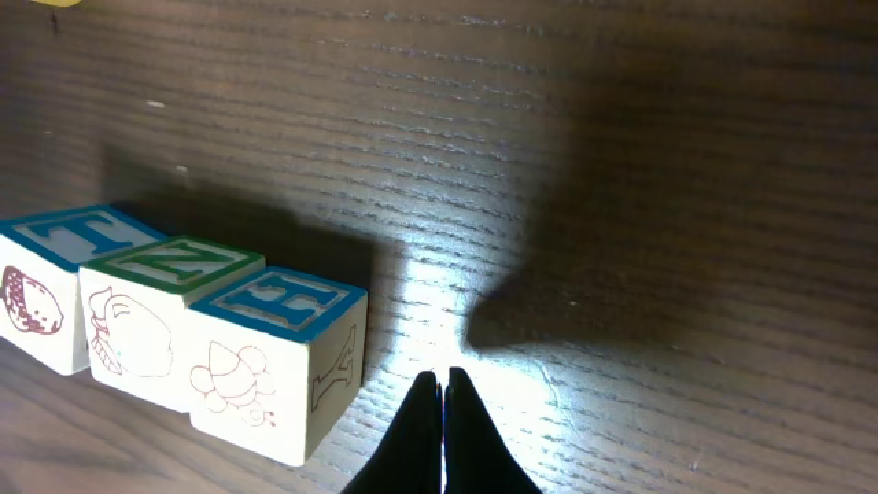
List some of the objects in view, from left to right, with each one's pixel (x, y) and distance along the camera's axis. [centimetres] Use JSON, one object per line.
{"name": "white alphabet block", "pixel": [41, 257], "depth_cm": 10.1}
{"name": "white alphabet block", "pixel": [135, 301], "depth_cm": 9.4}
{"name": "white alphabet block", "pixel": [277, 354], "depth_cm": 8.7}

